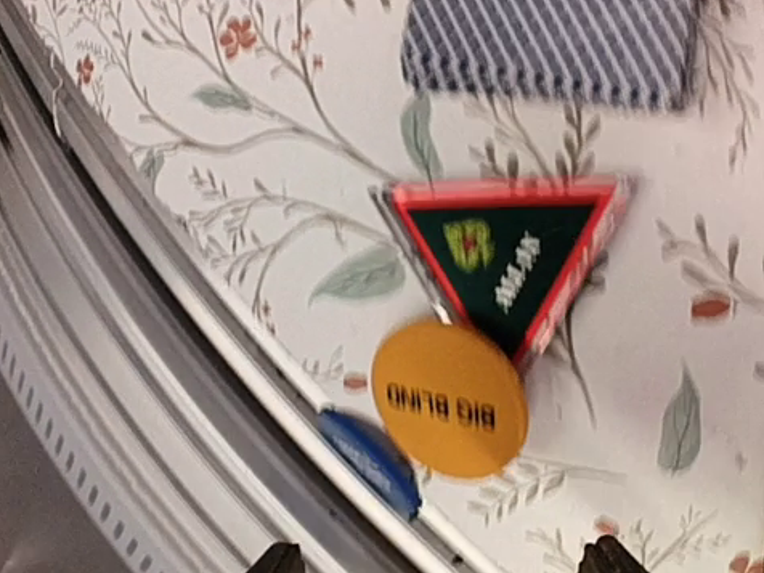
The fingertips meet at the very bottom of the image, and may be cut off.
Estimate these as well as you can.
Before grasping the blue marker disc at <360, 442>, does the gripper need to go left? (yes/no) Yes.
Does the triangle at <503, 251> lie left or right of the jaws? I'm going with right.
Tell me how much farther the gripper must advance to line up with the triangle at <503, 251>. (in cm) Roughly 6.8 centimeters ahead of the tips.
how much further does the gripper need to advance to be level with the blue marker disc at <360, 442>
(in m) Something like 0.064 meters.
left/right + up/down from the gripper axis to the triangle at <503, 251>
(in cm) The in-plane displacement from the gripper axis to the triangle at <503, 251> amounts to 1.6 centimeters to the right and 3.6 centimeters up.
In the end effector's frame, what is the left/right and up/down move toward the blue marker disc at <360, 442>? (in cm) It's 2.4 centimeters to the left and 2.5 centimeters down.
